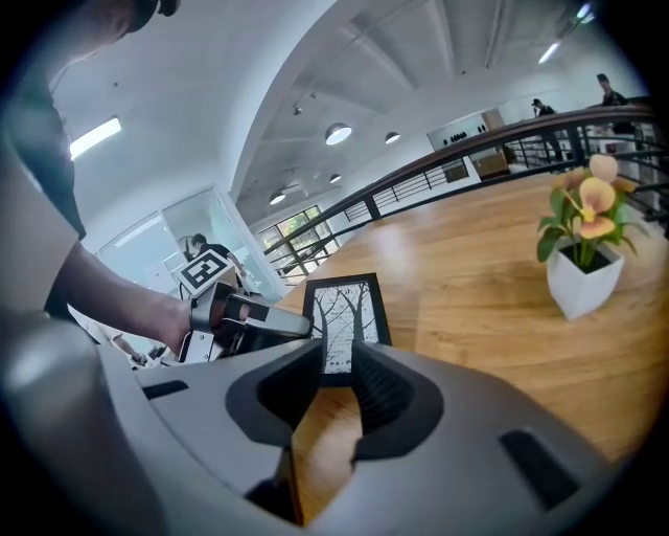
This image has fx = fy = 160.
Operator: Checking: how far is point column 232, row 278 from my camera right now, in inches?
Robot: about 7.7 in
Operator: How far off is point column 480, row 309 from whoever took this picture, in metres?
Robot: about 0.155 m
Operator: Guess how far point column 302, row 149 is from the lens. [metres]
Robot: about 3.751 m
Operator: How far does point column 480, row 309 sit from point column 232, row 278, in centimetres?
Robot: about 33.2 cm
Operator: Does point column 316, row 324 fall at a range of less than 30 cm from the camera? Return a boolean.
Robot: true
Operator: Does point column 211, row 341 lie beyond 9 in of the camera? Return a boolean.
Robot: false
